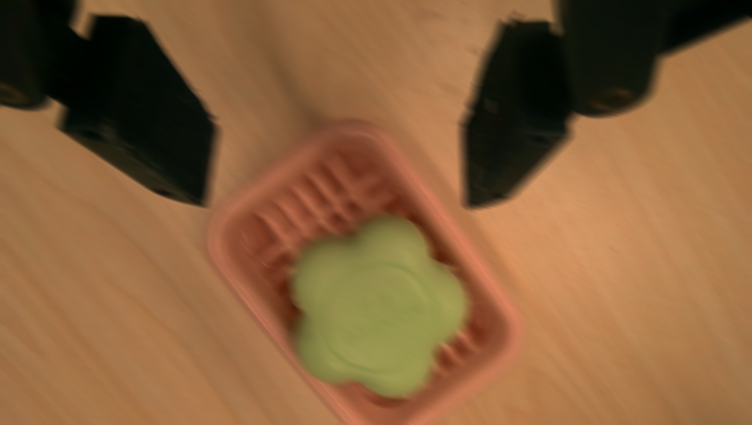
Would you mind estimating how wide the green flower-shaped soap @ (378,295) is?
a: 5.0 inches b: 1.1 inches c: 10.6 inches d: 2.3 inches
d: 2.3 inches
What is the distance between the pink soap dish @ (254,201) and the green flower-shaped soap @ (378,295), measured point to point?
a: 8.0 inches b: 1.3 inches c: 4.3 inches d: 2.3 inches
d: 2.3 inches
